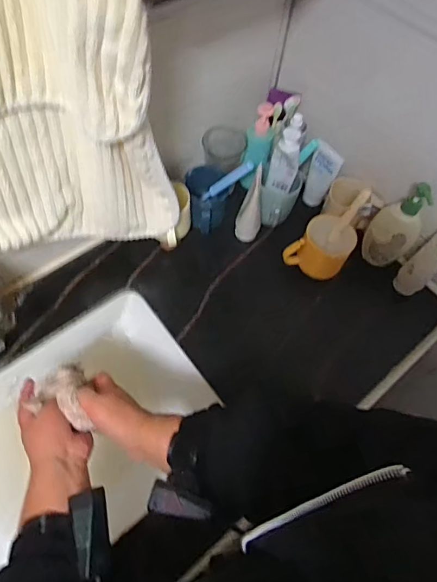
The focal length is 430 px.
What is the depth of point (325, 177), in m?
0.81
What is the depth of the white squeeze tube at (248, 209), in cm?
78.7
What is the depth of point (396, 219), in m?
0.69
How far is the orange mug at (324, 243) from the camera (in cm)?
74.4
